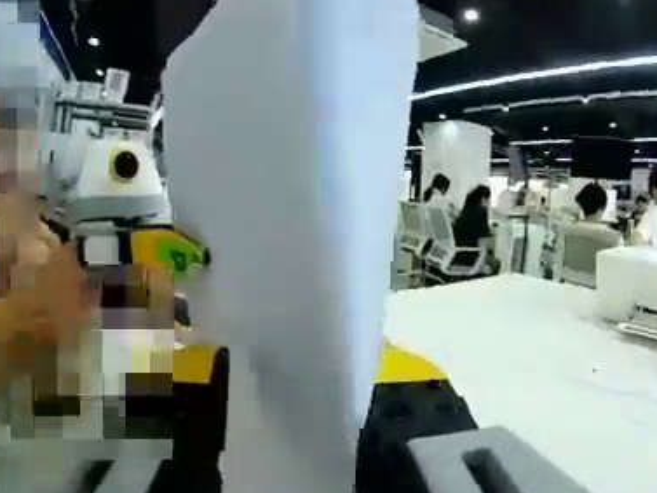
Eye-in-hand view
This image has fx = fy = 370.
Tell me the distance from the viewpoint to the point at x=107, y=110. Answer: 3.84 metres
Which of these two is further from the camera: the point at x=584, y=202, the point at x=495, y=290? Answer: The point at x=584, y=202
Tell me the distance from the viewpoint to the point at x=485, y=79. Answer: 4.11 metres
What's the range from the camera to the point at x=535, y=337? Answer: 0.58 metres
distance camera the point at x=518, y=25 Answer: 2.83 metres
From this vantage point, how far off is the point at x=507, y=260? Answer: 3.51 metres
